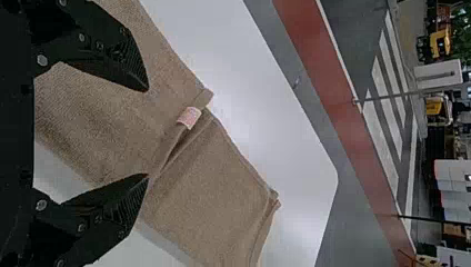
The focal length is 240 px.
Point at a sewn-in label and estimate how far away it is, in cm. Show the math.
Location: (189, 118)
Endpoints: (183, 125), (195, 108)
Span in pixels = √((195 − 183)² + (125 − 108)²) = 21 px
True span ≈ 2.7 cm
Distance from the camera = focal length × true span / span in pixels = 240 × 2.7 / 21 = 30.9 cm
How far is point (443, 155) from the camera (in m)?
6.837
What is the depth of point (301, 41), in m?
2.307
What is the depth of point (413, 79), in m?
6.020
